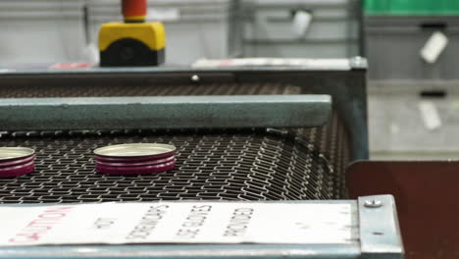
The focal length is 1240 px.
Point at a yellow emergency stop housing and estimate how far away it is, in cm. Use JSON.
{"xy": [131, 44], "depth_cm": 132.0}
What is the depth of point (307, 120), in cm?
105.3
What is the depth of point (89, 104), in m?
1.051
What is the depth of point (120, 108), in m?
1.053
